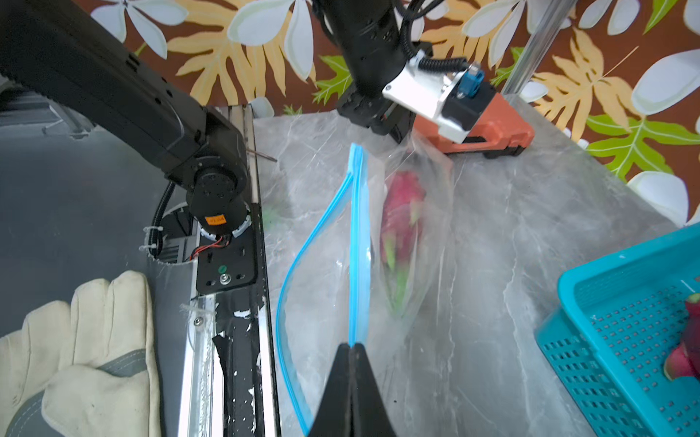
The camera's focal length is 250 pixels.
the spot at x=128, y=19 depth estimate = 0.395 meters
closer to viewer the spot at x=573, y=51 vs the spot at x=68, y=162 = The spot at x=68, y=162
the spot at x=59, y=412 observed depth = 0.220 meters
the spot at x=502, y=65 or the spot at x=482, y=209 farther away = The spot at x=502, y=65
